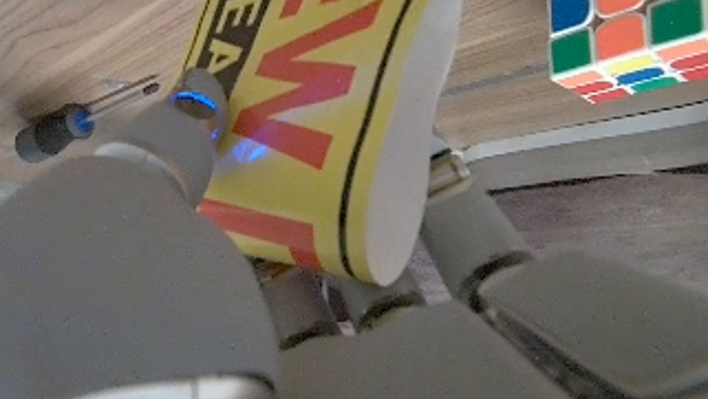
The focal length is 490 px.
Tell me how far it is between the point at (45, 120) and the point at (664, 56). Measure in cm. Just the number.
43.4
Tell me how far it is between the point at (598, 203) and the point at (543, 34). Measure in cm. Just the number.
23.5
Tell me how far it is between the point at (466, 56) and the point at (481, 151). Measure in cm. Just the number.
25.6
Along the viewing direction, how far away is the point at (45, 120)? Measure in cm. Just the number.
39.9
